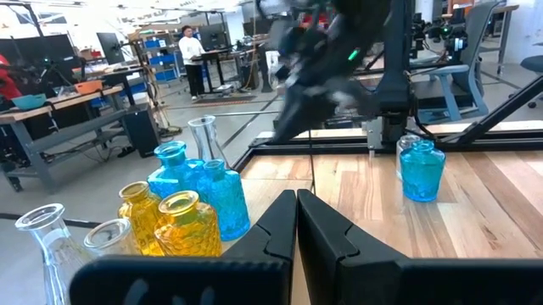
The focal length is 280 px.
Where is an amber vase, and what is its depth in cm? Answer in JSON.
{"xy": [142, 200], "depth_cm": 32.8}
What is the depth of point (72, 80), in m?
3.503
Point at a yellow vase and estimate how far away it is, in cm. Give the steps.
Location: (187, 233)
Endpoints: (158, 223), (217, 223)
Size in pixels = 217 - 158 = 59 px
Real size ≈ 6.8 cm
Depth = focal length · real size / size in pixels = 280 · 6.8 / 59 = 32.3 cm
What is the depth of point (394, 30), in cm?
54.8
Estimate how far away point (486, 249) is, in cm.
36.0
